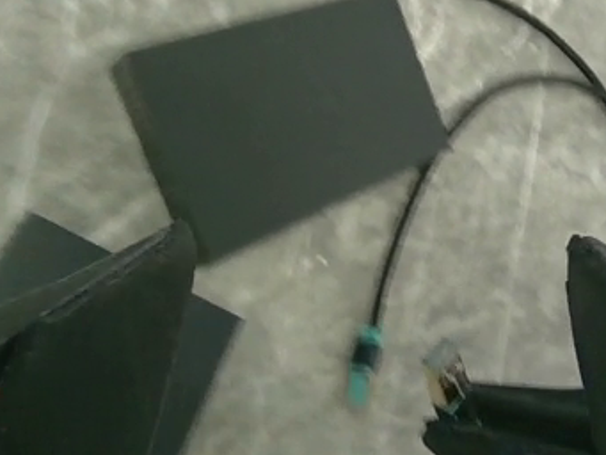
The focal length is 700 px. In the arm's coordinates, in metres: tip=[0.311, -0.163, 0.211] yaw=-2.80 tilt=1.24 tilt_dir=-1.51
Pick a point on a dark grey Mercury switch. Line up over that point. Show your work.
Dark grey Mercury switch: at (272, 116)
Where the gripper would land: (110, 294)
Error right in the picture ≈ 0.057 m
Error up in the picture ≈ 0.086 m
Picture right, in the arm's axes = (cos(yaw), sin(yaw)) = (cos(-2.80), sin(-2.80)) = (-0.942, -0.335)
Picture up, in the arm's axes = (-sin(yaw), cos(yaw)) = (0.335, -0.942)
Move = error right * picture right + error up * picture up = 0.057 * (-0.942, -0.335) + 0.086 * (0.335, -0.942) = (-0.025, -0.100) m
New position = tip + move = (0.311, -0.163) + (-0.025, -0.100) = (0.286, -0.263) m
Distance to move = sqrt((-0.025)^2 + (-0.100)^2) = 0.103 m
Lined up already (within 0.02 m)? 0.103 >= 0.02, so no
